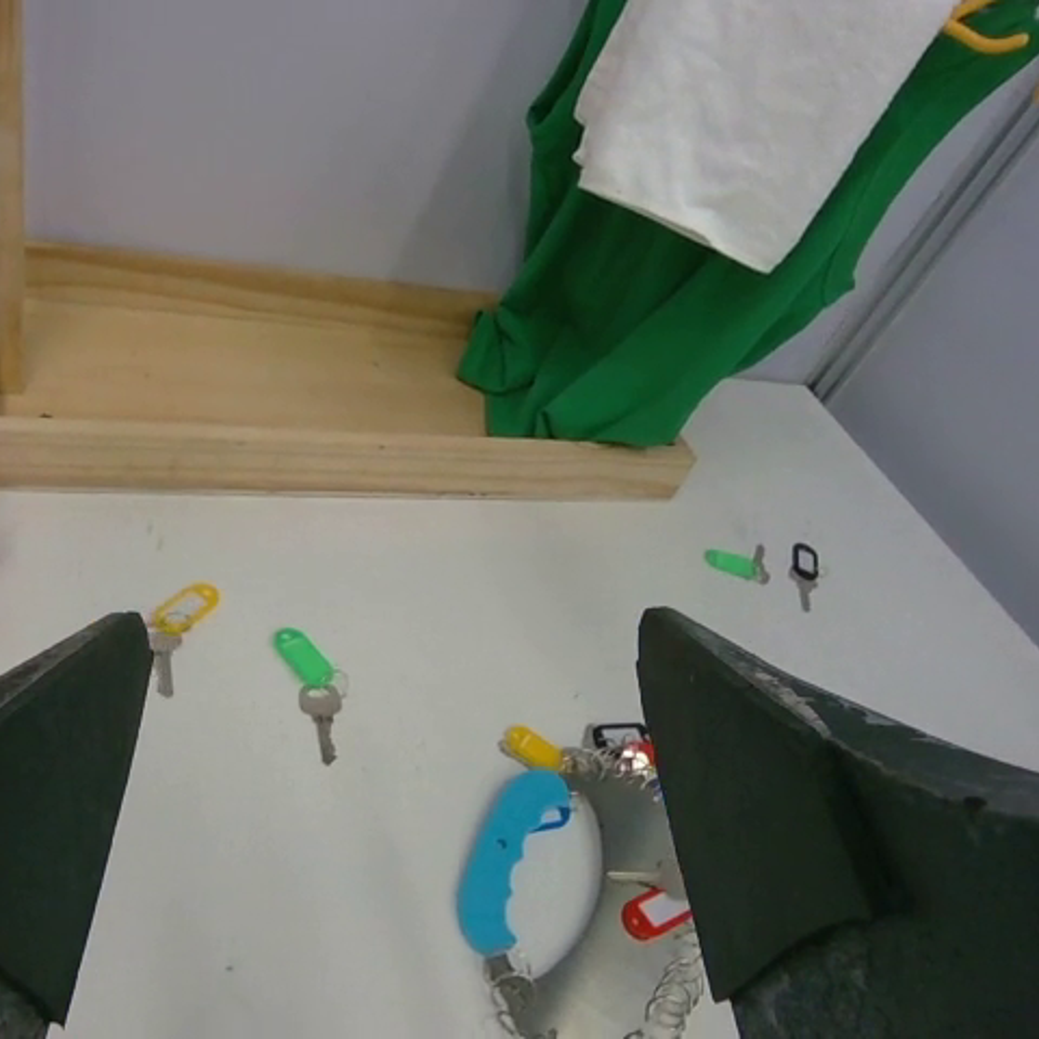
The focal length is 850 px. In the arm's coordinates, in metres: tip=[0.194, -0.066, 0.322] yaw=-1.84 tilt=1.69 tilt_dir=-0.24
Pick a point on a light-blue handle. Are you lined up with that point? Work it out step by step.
Light-blue handle: pixel (535, 791)
Where the gripper would land if it went straight down: below the image
Gap right in the image ≈ 0.171 m
Gap up in the image ≈ 0.156 m
Image right, in the arm's axes = (cos(yaw), sin(yaw)) = (cos(-1.84), sin(-1.84)) = (-0.266, -0.964)
Image up, in the arm's axes = (-sin(yaw), cos(yaw)) = (0.964, -0.266)
Move = gap right × image right + gap up × image up = 0.171 × (-0.266, -0.964) + 0.156 × (0.964, -0.266) = (0.105, -0.206) m
Target = tip + move = (0.194, -0.066) + (0.105, -0.206) = (0.299, -0.272) m
Distance to move = √(0.105² + (-0.206)²) = 0.231 m
Lined up (within 0.02 m)? 0.231 ≥ 0.02, so no
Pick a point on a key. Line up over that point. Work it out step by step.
Key: pixel (319, 702)
Where the gripper would land if it went straight down: below the image
Gap right in the image ≈ 0.039 m
Gap up in the image ≈ 0.198 m
Image right, in the arm's axes = (cos(yaw), sin(yaw)) = (cos(-1.84), sin(-1.84)) = (-0.266, -0.964)
Image up, in the arm's axes = (-sin(yaw), cos(yaw)) = (0.964, -0.266)
Move = gap right × image right + gap up × image up = 0.039 × (-0.266, -0.964) + 0.198 × (0.964, -0.266) = (0.180, -0.090) m
Target = tip + move = (0.194, -0.066) + (0.180, -0.090) = (0.374, -0.156) m
Distance to move = √(0.180² + (-0.090)²) = 0.201 m
Already lined up (within 0.02 m)? 0.201 ≥ 0.02, so no
